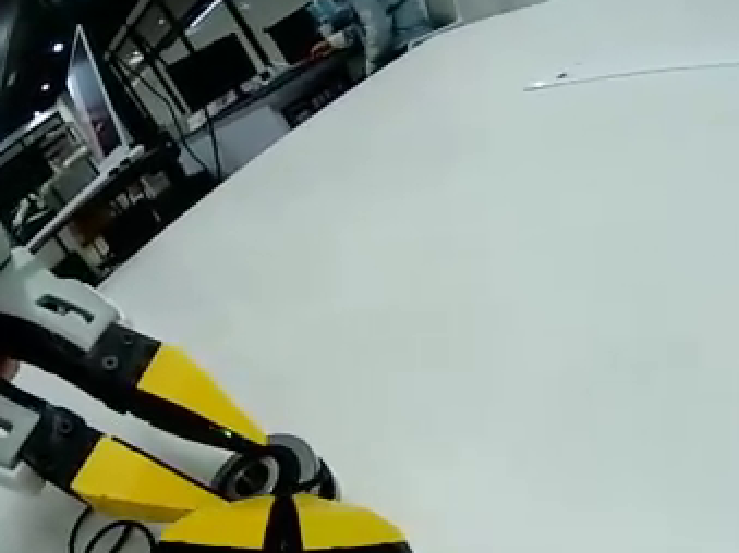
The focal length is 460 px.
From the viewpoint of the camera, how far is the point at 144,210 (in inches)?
113.75

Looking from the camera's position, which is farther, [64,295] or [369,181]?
[369,181]

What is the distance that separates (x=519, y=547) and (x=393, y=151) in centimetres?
35.3

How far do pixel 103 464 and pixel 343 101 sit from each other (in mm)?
735

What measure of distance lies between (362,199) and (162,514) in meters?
0.27

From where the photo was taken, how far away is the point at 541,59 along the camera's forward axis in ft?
1.47

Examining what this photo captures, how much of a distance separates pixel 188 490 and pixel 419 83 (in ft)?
1.96

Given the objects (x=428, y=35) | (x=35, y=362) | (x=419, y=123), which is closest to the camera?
(x=35, y=362)

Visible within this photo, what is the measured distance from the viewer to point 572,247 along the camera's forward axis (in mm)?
190

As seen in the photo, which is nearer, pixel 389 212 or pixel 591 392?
pixel 591 392

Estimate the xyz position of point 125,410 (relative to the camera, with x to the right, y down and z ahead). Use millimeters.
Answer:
(-84, 48, 141)

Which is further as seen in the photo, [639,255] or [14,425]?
[639,255]

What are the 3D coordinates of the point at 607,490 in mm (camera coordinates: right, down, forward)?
(66, 55, 102)

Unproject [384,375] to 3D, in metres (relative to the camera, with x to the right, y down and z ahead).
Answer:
(0.007, 0.039, 0.179)

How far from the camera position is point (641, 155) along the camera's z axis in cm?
21.8

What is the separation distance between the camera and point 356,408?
17.1 centimetres

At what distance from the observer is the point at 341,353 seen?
204 mm

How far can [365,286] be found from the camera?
24.3 centimetres

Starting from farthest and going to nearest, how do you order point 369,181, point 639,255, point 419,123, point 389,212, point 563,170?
point 419,123 → point 369,181 → point 389,212 → point 563,170 → point 639,255

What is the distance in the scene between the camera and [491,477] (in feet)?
0.40

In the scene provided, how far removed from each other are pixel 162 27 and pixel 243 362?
192.25 inches

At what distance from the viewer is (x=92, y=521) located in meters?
0.17

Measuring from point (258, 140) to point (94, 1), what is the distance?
9.263 ft
